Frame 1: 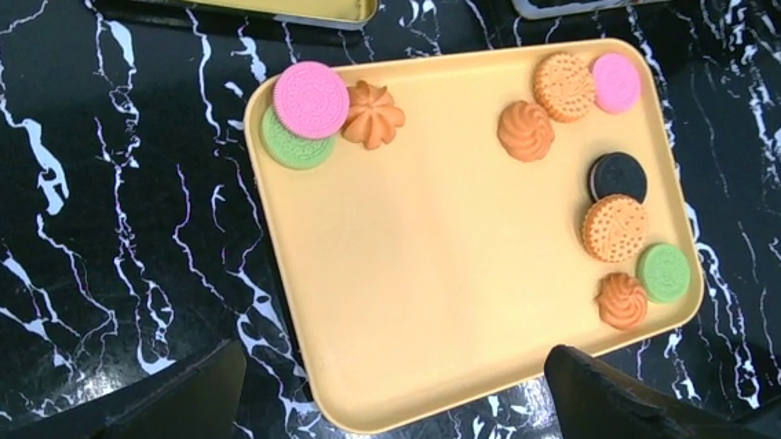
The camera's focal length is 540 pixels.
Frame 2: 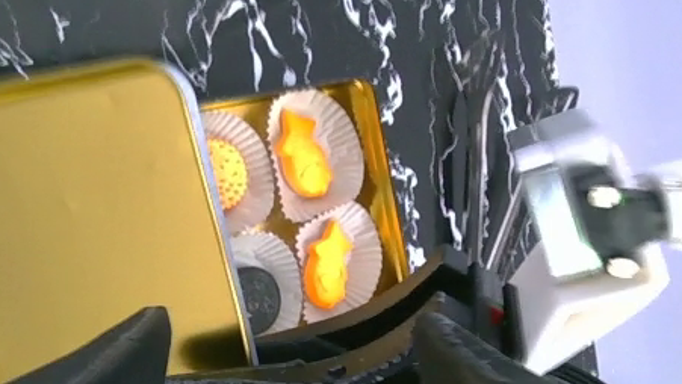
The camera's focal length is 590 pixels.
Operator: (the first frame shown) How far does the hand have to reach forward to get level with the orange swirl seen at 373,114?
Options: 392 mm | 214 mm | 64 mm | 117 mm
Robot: 214 mm
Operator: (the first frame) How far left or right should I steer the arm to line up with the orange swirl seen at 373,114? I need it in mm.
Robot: left by 17 mm
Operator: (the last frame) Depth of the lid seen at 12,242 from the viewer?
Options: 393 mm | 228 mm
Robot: 228 mm
